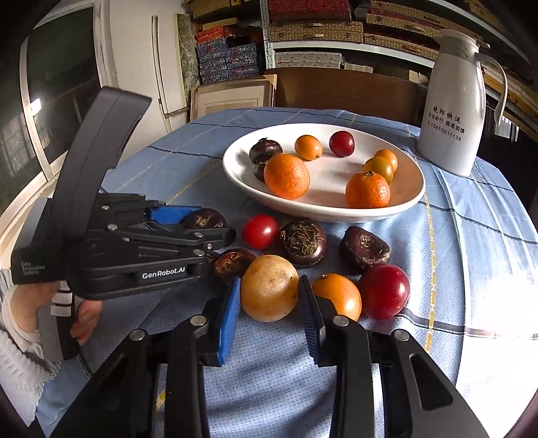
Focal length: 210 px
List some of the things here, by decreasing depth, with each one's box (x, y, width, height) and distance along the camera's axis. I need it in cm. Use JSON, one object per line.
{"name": "blue patterned box", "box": [201, 70, 28, 15], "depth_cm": 116.8}
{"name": "blue patterned box", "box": [199, 62, 29, 14], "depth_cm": 114.5}
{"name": "wooden picture frame", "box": [190, 74, 87, 47], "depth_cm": 104.7}
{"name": "wooden chair", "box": [266, 67, 159, 59], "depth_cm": 80.7}
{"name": "red tomato", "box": [329, 131, 26, 26], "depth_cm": 26.9}
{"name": "orange tomato", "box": [295, 134, 28, 27], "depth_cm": 26.3}
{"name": "orange tomato", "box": [374, 149, 24, 24], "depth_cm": 22.7}
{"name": "white oval plate", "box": [223, 123, 202, 100], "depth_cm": 21.4}
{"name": "orange tomato", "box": [363, 156, 31, 29], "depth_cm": 20.6}
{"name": "orange tomato", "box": [264, 154, 46, 46], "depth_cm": 18.3}
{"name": "red tomato", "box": [242, 215, 37, 35], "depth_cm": 16.8}
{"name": "orange tomato", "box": [345, 171, 45, 38], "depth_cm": 16.7}
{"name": "red tomato", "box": [358, 264, 52, 56], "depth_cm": 11.1}
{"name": "orange tomato", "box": [312, 273, 50, 48], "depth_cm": 10.9}

